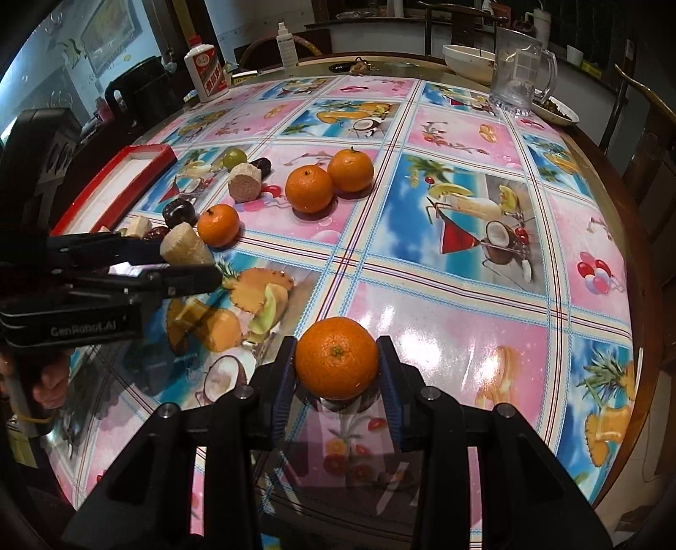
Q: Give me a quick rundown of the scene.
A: It's an indoor dining table covered with a colorful fruit-and-drinks print cloth, seen from a gripper camera. Oranges and other small items sit on the table near a red-rimmed tray, with a clear pitcher and a white bowl at the far end. A second black gripper reaches in from the left.
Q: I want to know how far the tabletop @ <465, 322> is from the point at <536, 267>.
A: approximately 3.0 inches
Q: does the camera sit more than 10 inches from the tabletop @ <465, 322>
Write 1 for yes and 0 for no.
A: 0
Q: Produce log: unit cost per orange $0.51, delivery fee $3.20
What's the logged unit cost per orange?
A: The logged unit cost is $0.51 per orange.
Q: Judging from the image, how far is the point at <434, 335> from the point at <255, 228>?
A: approximately 5.9 inches
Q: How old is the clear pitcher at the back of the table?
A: Can't tell from a photo.
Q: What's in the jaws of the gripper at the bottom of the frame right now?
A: An orange.
